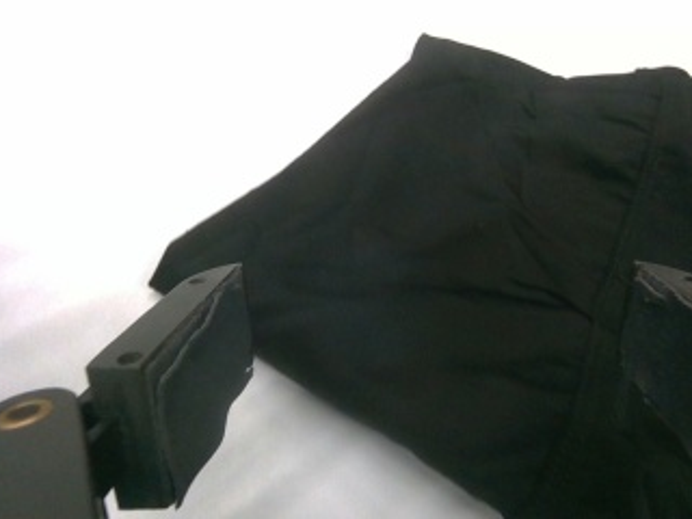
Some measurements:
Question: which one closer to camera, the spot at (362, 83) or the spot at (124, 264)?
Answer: spot at (124, 264)

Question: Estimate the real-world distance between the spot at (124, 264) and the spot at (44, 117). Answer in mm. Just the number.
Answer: 69

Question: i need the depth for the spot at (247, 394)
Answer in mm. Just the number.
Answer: 137

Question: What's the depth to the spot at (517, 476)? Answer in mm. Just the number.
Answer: 113

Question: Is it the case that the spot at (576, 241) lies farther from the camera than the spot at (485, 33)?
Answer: No.

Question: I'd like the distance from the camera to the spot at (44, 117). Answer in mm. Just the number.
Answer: 176

